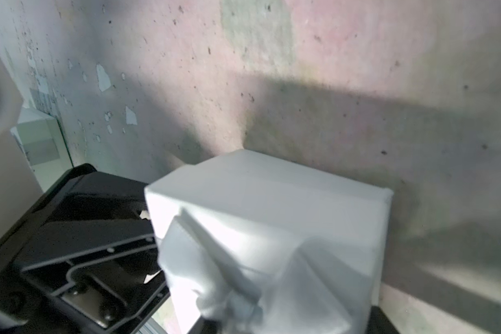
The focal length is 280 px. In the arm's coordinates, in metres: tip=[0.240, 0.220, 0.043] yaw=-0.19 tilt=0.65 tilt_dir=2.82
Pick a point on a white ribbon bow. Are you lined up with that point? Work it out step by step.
White ribbon bow: pixel (303, 302)
Where the gripper would land if it went straight down: (286, 318)
Offset right in the picture ≈ 0.013 m
Offset up in the picture ≈ 0.024 m
Picture right, in the arm's axes = (cos(yaw), sin(yaw)) = (cos(-0.19), sin(-0.19)) = (0.982, -0.189)
Picture up, in the arm's axes = (-sin(yaw), cos(yaw)) = (0.189, 0.982)
Move = offset right · picture right + offset up · picture up = 0.013 · (0.982, -0.189) + 0.024 · (0.189, 0.982) = (0.017, 0.021) m
Goal = tip + move = (0.240, 0.220) + (0.017, 0.021) = (0.257, 0.241) m
Distance to move = √(0.017² + 0.021²) = 0.027 m
Lined up (within 0.02 m)? 0.027 ≥ 0.02, so no
